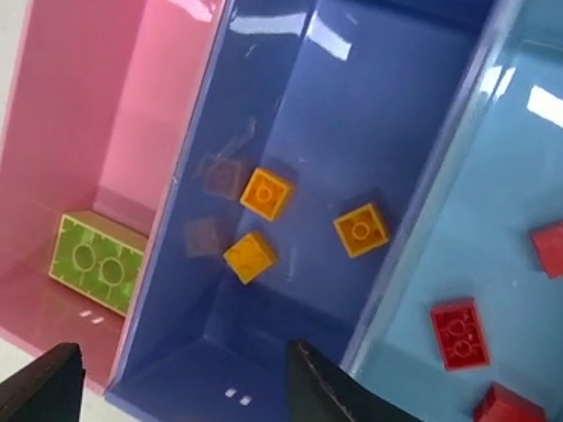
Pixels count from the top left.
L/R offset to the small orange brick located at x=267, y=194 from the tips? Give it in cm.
3.1 to the right

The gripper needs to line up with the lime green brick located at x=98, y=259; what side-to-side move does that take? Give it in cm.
4.2 to the left

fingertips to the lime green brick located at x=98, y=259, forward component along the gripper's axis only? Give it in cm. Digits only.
9.8

